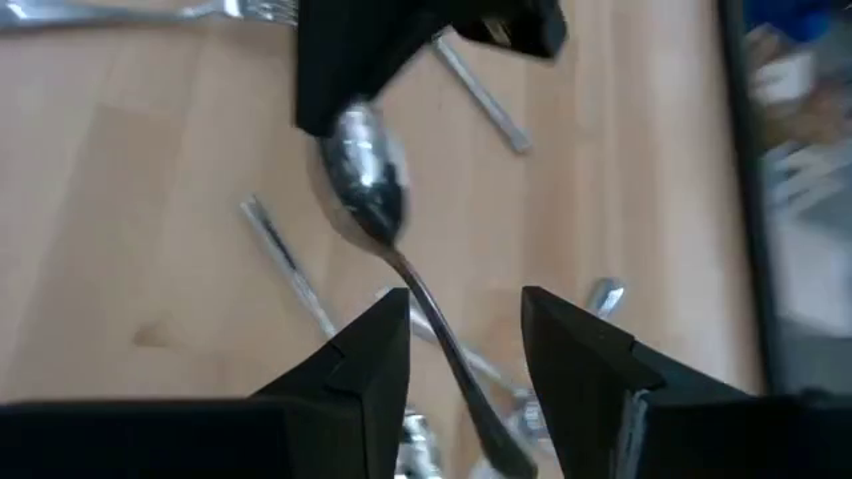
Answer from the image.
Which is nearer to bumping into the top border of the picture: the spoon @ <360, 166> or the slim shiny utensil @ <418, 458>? the spoon
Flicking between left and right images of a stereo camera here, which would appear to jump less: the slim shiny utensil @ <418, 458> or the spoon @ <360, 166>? the slim shiny utensil
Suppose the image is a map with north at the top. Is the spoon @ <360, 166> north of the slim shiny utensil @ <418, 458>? yes
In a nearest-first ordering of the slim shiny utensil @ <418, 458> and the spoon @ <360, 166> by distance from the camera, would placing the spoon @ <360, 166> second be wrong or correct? wrong
